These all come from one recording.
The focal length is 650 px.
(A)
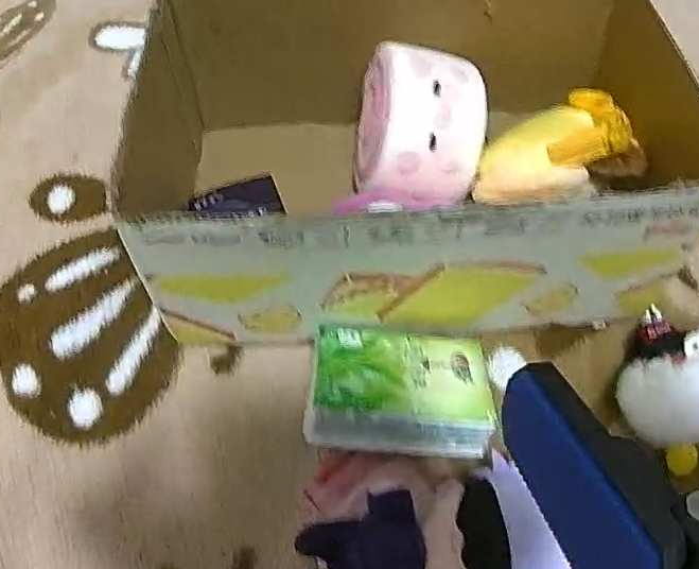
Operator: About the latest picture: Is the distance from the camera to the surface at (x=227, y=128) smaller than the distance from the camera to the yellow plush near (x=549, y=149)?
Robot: no
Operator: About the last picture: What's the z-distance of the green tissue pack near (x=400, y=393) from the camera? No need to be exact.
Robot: approx. 258 mm
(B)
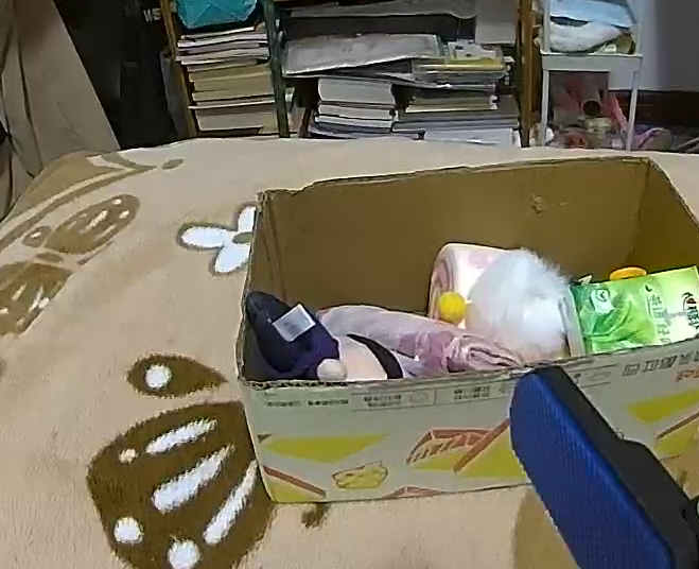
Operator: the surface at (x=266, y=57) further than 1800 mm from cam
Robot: no
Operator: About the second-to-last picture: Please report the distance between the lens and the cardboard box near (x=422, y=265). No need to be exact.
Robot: approx. 253 mm
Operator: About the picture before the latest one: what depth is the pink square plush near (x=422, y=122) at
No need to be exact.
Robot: approx. 301 mm
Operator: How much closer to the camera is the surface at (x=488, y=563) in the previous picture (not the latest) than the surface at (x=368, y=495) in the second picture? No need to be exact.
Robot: 137 mm
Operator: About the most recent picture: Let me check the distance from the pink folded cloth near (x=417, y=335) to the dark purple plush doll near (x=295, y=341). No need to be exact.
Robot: approx. 67 mm
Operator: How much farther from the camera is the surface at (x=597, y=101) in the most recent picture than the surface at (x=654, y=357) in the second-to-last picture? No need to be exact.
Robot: 1052 mm
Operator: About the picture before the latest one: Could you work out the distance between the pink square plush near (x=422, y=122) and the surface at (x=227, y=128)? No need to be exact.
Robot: approx. 134 mm
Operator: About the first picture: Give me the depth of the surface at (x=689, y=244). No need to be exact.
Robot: approx. 257 mm
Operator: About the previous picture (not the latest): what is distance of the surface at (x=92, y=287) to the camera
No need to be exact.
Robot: approx. 323 mm
